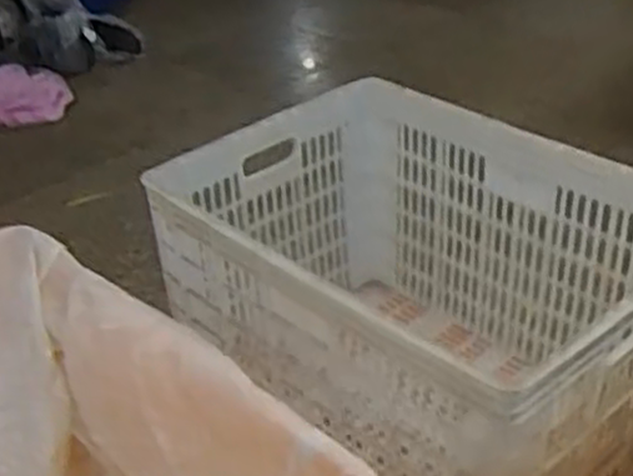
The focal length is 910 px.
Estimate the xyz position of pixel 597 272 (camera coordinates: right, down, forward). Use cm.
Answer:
(41.4, 5.1, 133.2)

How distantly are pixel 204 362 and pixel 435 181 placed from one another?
72.4 cm

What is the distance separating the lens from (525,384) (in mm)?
878

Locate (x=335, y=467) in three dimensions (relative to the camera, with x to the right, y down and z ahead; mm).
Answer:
(17, 205, 804)

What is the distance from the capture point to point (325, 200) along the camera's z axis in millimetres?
1582

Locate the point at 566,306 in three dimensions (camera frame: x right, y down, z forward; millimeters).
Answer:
(386, 106, 1396)

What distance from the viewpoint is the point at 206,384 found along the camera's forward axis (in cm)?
92.7

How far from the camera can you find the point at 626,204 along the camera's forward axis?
4.057 ft

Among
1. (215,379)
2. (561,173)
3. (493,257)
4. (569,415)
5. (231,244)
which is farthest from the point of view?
(493,257)

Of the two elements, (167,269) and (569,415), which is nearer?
(569,415)

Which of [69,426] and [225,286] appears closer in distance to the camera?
[69,426]

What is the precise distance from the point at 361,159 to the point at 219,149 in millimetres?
322

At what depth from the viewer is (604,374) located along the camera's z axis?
102.6 cm

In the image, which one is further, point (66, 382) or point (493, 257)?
point (493, 257)

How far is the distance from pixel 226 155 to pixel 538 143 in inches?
18.60

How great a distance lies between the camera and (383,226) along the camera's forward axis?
168.7 centimetres

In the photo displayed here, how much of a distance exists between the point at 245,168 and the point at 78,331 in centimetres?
48.7

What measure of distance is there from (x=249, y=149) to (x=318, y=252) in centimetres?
27.6

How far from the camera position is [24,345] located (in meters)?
1.083

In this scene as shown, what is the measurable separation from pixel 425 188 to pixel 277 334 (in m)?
0.482

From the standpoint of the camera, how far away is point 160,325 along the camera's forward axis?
3.331 ft

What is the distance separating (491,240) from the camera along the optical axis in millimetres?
1488

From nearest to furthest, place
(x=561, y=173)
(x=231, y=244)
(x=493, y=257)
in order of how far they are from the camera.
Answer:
1. (x=231, y=244)
2. (x=561, y=173)
3. (x=493, y=257)
